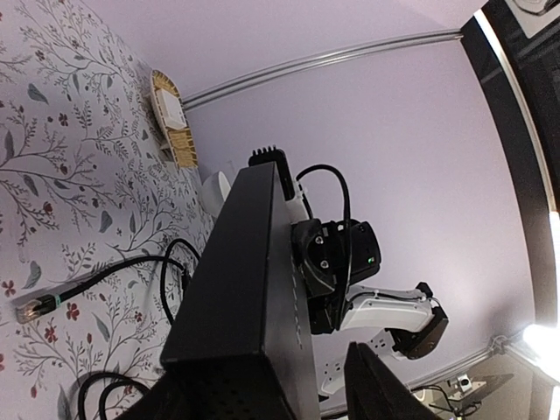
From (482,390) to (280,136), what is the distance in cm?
97.7

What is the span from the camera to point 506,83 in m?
1.73

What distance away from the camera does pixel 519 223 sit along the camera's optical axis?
763mm

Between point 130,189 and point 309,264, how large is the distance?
11.44 inches

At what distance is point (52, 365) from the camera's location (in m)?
0.16

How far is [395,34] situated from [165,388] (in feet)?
3.18

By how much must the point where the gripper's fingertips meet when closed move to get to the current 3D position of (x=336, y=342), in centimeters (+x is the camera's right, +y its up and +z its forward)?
(16.9, -34.1, 69.3)

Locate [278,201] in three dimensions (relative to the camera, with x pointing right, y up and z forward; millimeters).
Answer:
(1, 2, 149)

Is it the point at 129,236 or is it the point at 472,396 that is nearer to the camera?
the point at 129,236

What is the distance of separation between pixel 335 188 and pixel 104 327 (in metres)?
0.67

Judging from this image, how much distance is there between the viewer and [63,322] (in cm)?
19.0

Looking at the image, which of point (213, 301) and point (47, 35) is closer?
point (213, 301)

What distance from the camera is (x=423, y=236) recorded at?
78.5 centimetres

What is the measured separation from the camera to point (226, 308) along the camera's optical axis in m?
0.07

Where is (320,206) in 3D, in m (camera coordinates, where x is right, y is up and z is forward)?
(0.117, 0.000, 0.801)

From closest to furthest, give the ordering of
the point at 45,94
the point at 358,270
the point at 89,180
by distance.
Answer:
the point at 45,94 → the point at 89,180 → the point at 358,270

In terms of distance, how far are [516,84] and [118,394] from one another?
2531mm

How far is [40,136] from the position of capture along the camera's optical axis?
8.59 inches

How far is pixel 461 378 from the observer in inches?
28.57

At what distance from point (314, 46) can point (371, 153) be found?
0.34m

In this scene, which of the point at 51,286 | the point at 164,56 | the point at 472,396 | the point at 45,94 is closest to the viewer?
the point at 51,286

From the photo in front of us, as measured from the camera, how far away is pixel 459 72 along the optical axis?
2.572 feet

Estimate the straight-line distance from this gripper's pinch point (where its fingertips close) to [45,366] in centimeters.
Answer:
19.3

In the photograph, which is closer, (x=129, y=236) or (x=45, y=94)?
(x=45, y=94)

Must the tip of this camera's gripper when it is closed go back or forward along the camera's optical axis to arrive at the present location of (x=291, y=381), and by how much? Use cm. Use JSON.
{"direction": "back", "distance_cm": 2.2}

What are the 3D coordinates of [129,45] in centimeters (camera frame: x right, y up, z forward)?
(-28.9, 31.5, 47.8)

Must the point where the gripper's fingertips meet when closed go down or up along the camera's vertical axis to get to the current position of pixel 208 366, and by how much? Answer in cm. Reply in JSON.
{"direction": "up", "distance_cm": 1.8}
